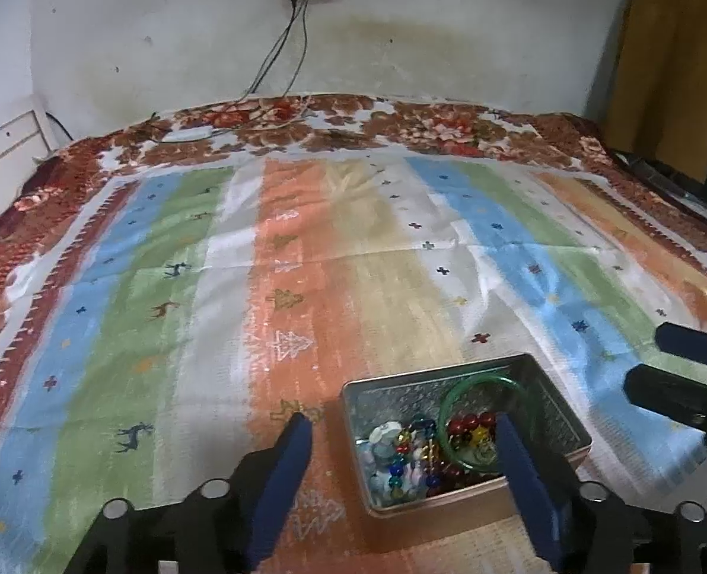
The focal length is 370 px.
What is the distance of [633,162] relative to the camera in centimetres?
95.9

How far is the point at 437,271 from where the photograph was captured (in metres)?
0.439

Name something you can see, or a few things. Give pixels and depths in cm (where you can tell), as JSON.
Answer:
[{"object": "floral blanket", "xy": [397, 121], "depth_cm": 97.8}, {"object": "metal tin", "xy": [564, 426], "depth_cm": 19.2}, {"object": "striped cloth", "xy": [337, 271], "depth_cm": 43.7}, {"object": "green bangle", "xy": [508, 385]}]

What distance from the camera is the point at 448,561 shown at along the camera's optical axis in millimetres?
173

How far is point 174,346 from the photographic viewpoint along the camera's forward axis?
325 mm

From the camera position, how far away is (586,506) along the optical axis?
2.20 inches

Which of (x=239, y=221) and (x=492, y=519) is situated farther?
(x=239, y=221)

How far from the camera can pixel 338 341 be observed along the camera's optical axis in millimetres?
343

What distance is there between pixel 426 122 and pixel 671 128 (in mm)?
794

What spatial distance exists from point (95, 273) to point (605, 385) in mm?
648

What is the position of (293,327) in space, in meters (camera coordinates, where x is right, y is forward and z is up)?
(-0.059, 0.358, -0.039)

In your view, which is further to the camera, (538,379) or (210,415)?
(210,415)

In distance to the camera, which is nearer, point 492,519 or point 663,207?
point 492,519

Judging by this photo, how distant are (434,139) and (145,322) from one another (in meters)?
0.851

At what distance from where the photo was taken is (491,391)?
250 millimetres

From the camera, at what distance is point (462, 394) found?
0.812 ft

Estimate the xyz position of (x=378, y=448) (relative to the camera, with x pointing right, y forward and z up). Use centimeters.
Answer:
(1.5, 24.0, -11.4)

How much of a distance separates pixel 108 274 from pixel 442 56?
1122 millimetres
